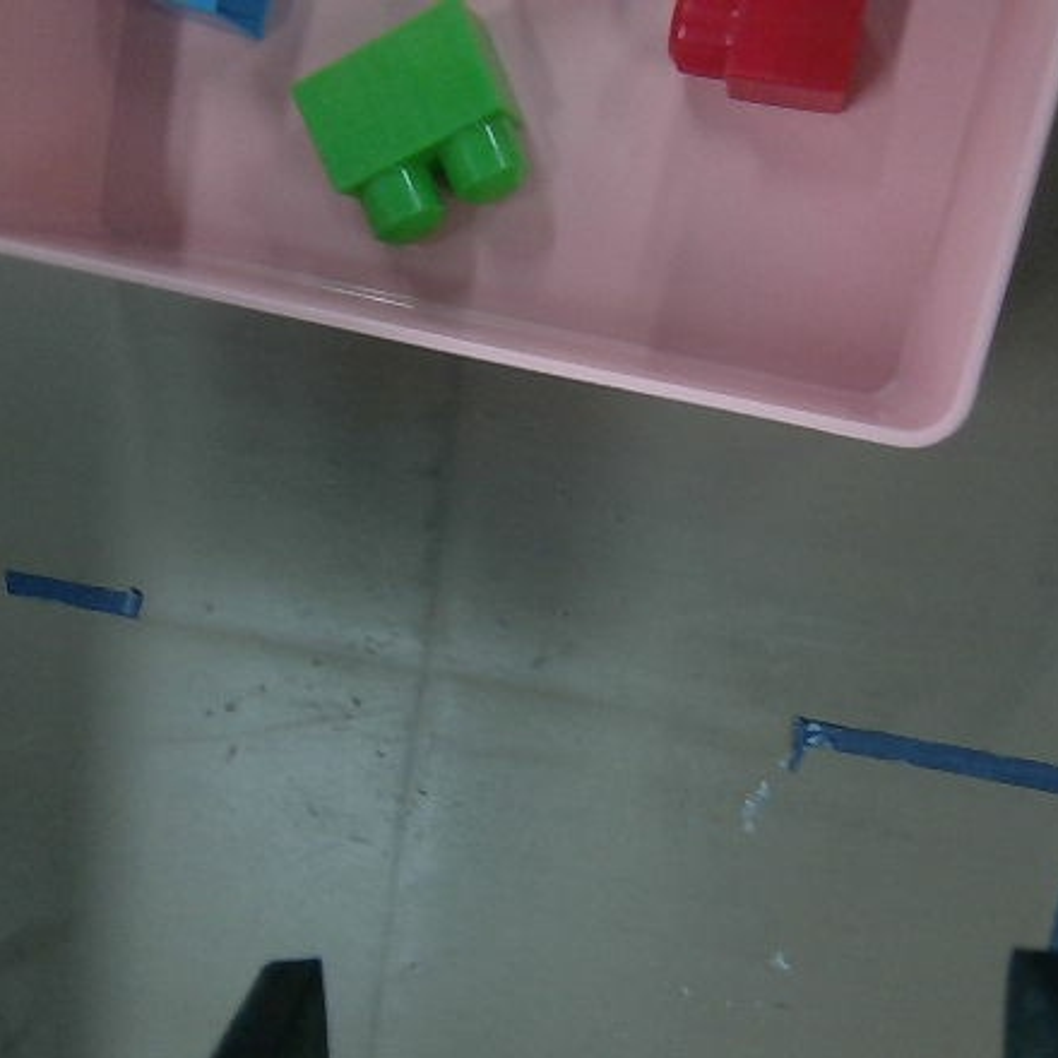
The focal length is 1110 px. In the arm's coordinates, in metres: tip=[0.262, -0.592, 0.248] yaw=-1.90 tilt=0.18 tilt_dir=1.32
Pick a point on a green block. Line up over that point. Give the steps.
Green block: pixel (414, 109)
Spot straight below the gripper: (738, 659)
Offset right in the picture ≈ -0.102 m
Offset up in the picture ≈ 0.190 m
Picture right, in the arm's axes = (cos(yaw), sin(yaw)) = (cos(-1.90), sin(-1.90)) = (-0.323, -0.946)
Picture up, in the arm's axes = (-sin(yaw), cos(yaw)) = (0.946, -0.323)
Move = offset right × picture right + offset up × picture up = -0.102 × (-0.323, -0.946) + 0.190 × (0.946, -0.323) = (0.213, 0.035) m
Goal = tip + move = (0.262, -0.592) + (0.213, 0.035) = (0.475, -0.557) m
Length of the move = √(0.213² + 0.035²) = 0.216 m
Lined up to begin with (within 0.02 m)? 0.216 ≥ 0.02, so no
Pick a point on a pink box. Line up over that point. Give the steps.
Pink box: pixel (712, 251)
Spot straight below the gripper: (738, 659)
Offset right in the picture ≈ -0.008 m
Offset up in the picture ≈ 0.146 m
Picture right, in the arm's axes = (cos(yaw), sin(yaw)) = (cos(-1.90), sin(-1.90)) = (-0.323, -0.946)
Picture up, in the arm's axes = (-sin(yaw), cos(yaw)) = (0.946, -0.323)
Move = offset right × picture right + offset up × picture up = -0.008 × (-0.323, -0.946) + 0.146 × (0.946, -0.323) = (0.141, -0.040) m
Goal = tip + move = (0.262, -0.592) + (0.141, -0.040) = (0.403, -0.632) m
Length of the move = √(0.141² + (-0.040)²) = 0.147 m
Lined up to begin with (within 0.02 m)? 0.147 ≥ 0.02, so no
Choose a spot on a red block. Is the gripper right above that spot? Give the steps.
Red block: pixel (782, 54)
Spot straight below the gripper: (738, 659)
Offset right in the picture ≈ 0.016 m
Offset up in the picture ≈ 0.201 m
Picture right, in the arm's axes = (cos(yaw), sin(yaw)) = (cos(-1.90), sin(-1.90)) = (-0.323, -0.946)
Picture up, in the arm's axes = (-sin(yaw), cos(yaw)) = (0.946, -0.323)
Move = offset right × picture right + offset up × picture up = 0.016 × (-0.323, -0.946) + 0.201 × (0.946, -0.323) = (0.185, -0.080) m
Goal = tip + move = (0.262, -0.592) + (0.185, -0.080) = (0.447, -0.672) m
Length of the move = √(0.185² + (-0.080)²) = 0.202 m
Lined up (within 0.02 m)? 0.202 ≥ 0.02, so no
